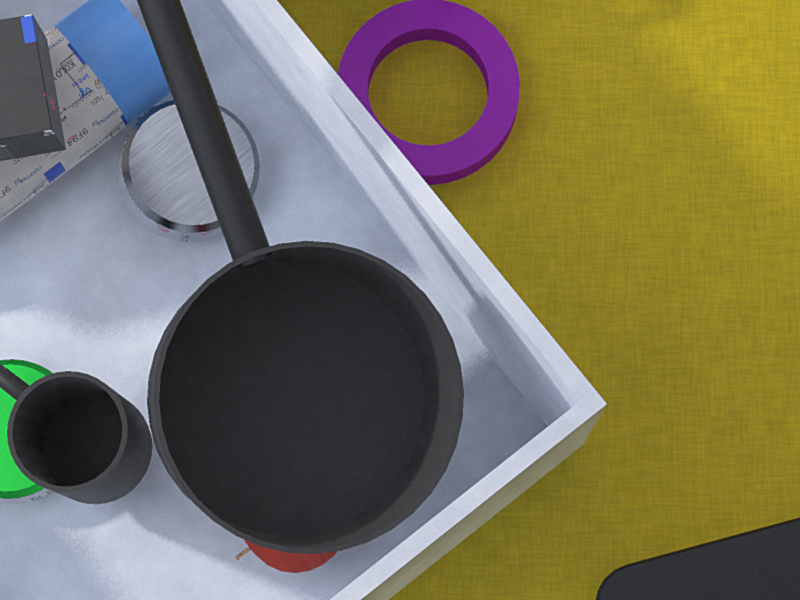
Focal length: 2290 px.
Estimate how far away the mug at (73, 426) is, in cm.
127.2
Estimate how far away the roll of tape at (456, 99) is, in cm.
146.0
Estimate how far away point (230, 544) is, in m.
1.401
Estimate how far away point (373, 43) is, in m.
1.441
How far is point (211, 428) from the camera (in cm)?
132.6
